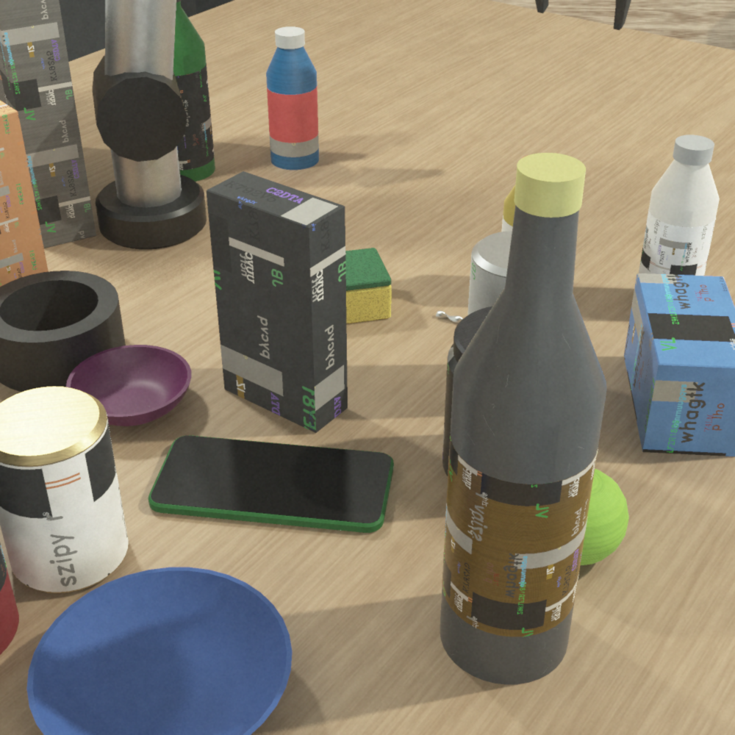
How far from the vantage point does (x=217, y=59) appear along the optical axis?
4.813 ft

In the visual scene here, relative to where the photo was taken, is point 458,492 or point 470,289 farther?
point 470,289

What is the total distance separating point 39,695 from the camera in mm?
592

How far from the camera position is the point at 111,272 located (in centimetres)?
101.1

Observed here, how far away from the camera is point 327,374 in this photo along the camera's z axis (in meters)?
0.801

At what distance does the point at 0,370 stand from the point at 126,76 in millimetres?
282

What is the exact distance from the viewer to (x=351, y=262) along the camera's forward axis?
0.946 metres

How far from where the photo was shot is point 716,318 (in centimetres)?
80.1

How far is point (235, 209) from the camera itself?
2.476ft

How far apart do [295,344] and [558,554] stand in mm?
278

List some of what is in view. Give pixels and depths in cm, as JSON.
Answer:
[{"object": "box", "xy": [281, 297], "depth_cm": 76.9}]

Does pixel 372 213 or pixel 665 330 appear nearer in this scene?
pixel 665 330

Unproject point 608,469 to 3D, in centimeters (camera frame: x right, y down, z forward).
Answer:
(17.0, 7.2, 78.4)

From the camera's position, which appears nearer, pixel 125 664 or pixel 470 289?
pixel 125 664

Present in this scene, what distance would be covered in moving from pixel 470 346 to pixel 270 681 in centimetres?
21.9

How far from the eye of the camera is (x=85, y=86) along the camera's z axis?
1.389 meters

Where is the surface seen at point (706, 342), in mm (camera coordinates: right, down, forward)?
(237, -17, 775)

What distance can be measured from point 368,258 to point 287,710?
443 mm
